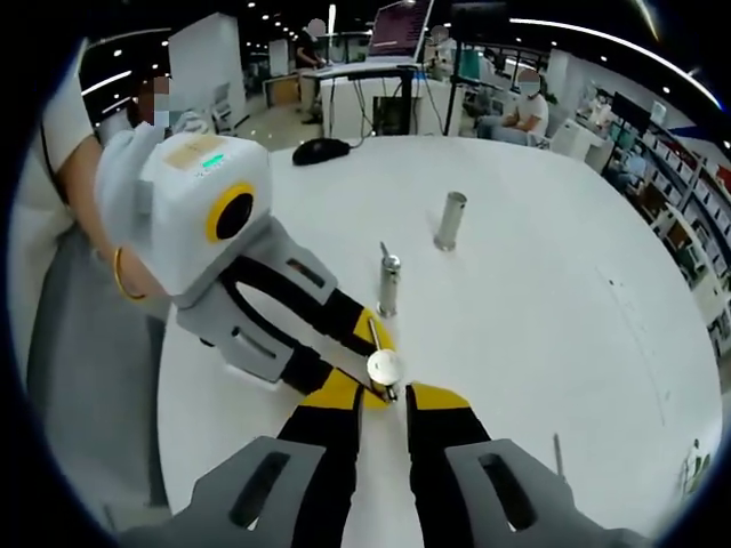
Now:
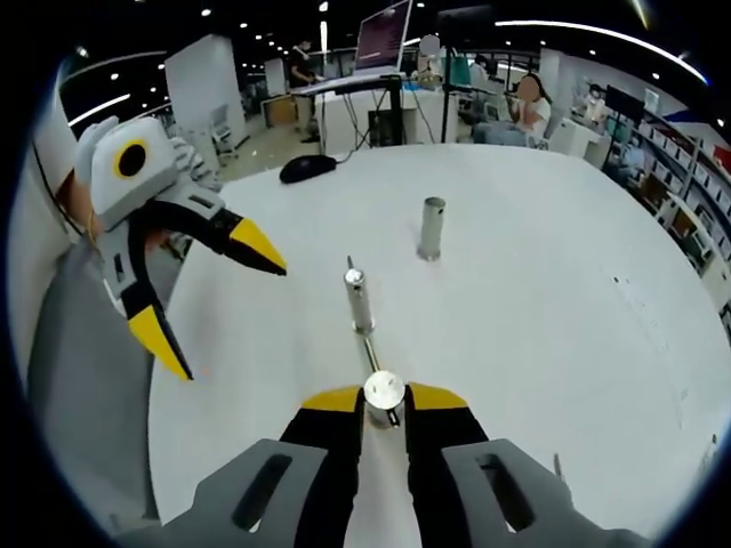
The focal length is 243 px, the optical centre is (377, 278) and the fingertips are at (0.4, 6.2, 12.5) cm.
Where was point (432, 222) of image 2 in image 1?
[452, 215]
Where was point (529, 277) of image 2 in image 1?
[535, 274]
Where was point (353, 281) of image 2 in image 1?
[390, 267]
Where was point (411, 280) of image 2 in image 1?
[429, 268]
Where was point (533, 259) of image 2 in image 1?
[539, 258]
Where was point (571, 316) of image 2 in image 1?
[571, 314]
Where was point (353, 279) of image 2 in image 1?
[391, 265]
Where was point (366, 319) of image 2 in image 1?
[391, 302]
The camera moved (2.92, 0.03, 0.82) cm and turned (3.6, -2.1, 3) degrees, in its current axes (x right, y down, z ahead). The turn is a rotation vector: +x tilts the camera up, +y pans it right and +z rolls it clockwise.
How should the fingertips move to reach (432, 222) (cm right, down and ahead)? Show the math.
In image 1: (452, 215)
Lens distortion: too large to triangulate
Estimated depth ≈ 21.7 cm
Right of the camera ≈ 5.1 cm
Down from the camera ≈ -5.2 cm
Offset = (right, down, depth) − fingertips = (5.1, -5.2, 21.7) − (0.4, 6.2, 12.5) = (4.7, -11.4, 9.2) cm
Would the fingertips close on that exact spot? no
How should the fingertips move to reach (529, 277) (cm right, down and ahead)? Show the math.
In image 1: (535, 274)
Lens distortion: too large to triangulate
Estimated depth ≈ 22.7 cm
Right of the camera ≈ 16.6 cm
Down from the camera ≈ -0.1 cm
Offset = (right, down, depth) − fingertips = (16.6, -0.1, 22.7) − (0.4, 6.2, 12.5) = (16.2, -6.3, 10.2) cm
Would the fingertips close on that exact spot? no
